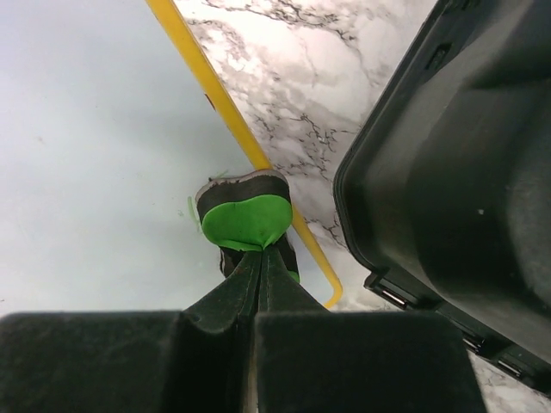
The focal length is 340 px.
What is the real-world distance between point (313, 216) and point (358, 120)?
0.256 feet

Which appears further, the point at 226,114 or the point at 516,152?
the point at 226,114

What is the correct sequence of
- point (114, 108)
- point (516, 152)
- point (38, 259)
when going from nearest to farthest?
point (516, 152) < point (114, 108) < point (38, 259)

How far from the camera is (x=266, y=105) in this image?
0.850ft

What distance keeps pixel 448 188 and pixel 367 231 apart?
0.07 meters

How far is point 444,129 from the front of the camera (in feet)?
0.22

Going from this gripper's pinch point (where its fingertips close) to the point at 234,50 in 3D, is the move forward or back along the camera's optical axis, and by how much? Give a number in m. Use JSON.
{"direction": "forward", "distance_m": 0.112}

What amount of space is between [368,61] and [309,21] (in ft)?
0.18

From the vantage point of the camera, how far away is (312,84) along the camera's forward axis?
253mm

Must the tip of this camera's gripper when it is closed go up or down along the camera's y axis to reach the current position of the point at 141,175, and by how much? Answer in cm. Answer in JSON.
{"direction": "up", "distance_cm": 3.2}

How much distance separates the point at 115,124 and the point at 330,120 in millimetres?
171

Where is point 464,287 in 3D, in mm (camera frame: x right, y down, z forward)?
(36, 15, 64)

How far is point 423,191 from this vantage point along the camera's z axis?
2.64 inches

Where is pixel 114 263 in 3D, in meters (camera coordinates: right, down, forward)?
(-0.082, 0.028, 0.170)

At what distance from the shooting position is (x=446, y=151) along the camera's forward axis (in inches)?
2.47

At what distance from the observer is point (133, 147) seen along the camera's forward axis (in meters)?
0.12

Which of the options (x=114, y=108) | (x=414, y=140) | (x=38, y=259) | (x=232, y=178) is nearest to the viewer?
(x=414, y=140)

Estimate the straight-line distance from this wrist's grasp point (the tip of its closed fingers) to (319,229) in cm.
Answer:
11.5

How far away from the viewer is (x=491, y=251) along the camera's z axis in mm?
54

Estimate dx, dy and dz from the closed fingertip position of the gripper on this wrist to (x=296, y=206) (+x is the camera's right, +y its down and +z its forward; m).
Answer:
(0.020, -0.021, 0.110)

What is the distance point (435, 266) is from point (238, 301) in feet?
0.15

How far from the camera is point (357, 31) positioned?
24.5cm

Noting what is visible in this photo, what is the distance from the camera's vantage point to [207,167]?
0.440ft

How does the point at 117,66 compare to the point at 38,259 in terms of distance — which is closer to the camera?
the point at 117,66

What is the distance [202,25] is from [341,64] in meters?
0.11

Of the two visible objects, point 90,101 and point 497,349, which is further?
point 497,349

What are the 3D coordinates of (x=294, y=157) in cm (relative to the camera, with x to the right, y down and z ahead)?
(1.2, -3.9, 25.8)
